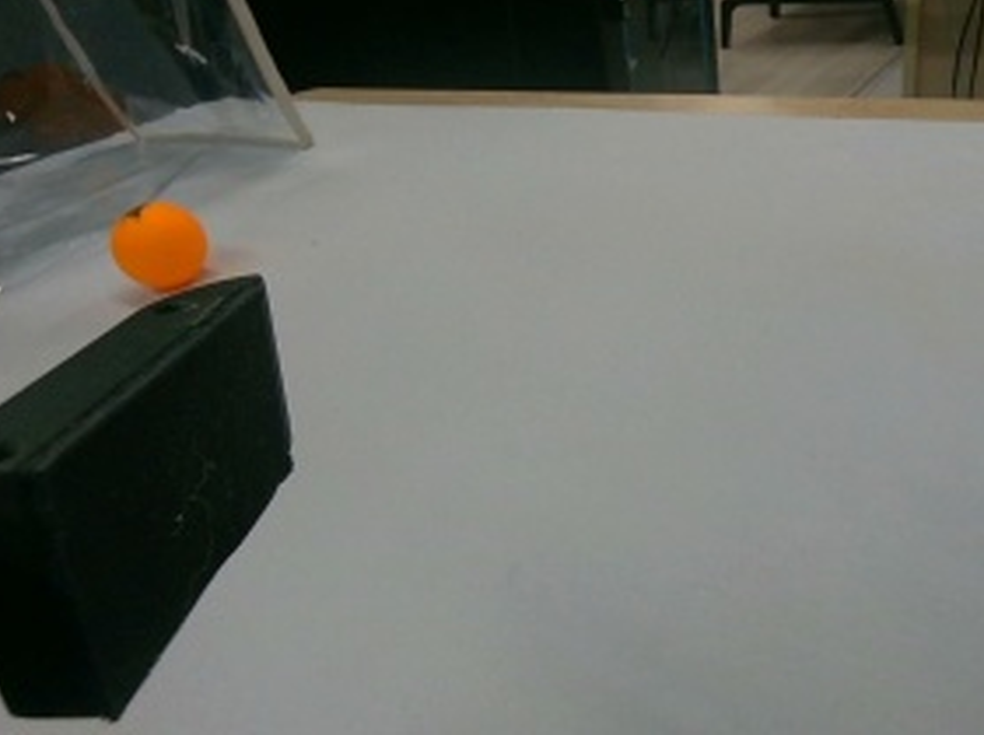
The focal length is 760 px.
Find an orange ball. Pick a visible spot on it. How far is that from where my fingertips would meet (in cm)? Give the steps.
Where the fingertips would meet: pixel (664, 359), depth: about 11.2 cm
Orange ball: pixel (159, 239), depth: about 34.3 cm
Ahead = object depth - fingertip depth = 34.3 - 11.2 = 23.1 cm
Right of the fingertips: about -21.0 cm
Down from the fingertips: about -4.0 cm
Distance = sqrt(ahead^2 + right^2 + down^2) = sqrt(23.1^2 + (-21.0)^2 + (-4.0)^2) = 31.5 cm
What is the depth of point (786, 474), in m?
0.20
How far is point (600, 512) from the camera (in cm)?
19.8
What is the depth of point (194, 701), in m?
0.17
